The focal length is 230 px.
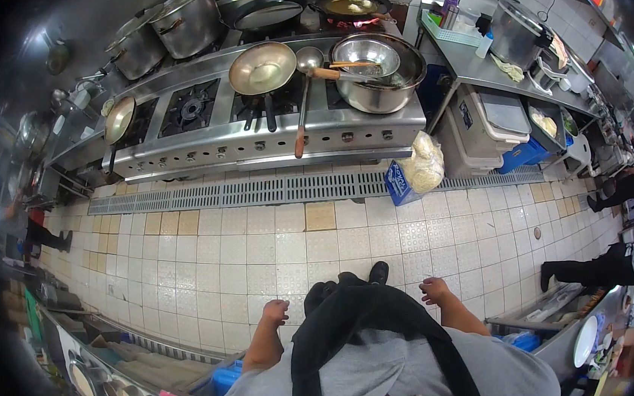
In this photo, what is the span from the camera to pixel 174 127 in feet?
2.848

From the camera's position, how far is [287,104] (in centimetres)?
85.9

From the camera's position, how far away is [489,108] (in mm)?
937

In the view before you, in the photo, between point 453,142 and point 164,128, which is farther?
point 453,142

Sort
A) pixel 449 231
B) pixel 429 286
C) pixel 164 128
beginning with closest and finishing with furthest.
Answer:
1. pixel 429 286
2. pixel 164 128
3. pixel 449 231

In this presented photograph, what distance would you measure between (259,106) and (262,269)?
100.6 cm

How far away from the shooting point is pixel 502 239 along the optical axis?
1315 mm

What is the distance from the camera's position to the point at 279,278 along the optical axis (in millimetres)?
1387

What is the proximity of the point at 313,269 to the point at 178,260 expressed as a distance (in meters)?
1.002

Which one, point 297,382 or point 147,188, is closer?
point 297,382

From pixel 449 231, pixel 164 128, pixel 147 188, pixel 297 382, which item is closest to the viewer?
pixel 297 382

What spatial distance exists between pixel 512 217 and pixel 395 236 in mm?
1058

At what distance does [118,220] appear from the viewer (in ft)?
5.091

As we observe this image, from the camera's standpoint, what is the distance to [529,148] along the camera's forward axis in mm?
1039

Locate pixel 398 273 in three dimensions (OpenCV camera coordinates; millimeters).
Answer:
(497, 469, 1322)

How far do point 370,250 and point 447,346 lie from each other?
3.978 feet

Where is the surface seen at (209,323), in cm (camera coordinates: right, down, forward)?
(-75.4, 86.7, 131.0)

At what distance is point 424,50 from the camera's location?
1279 millimetres

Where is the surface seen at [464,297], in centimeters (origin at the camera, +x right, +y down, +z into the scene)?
(96.7, 66.8, 120.6)

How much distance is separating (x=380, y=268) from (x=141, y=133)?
1.534m

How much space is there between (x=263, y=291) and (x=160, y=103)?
49.21 inches

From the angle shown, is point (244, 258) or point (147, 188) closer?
point (244, 258)

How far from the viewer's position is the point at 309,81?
87.6cm
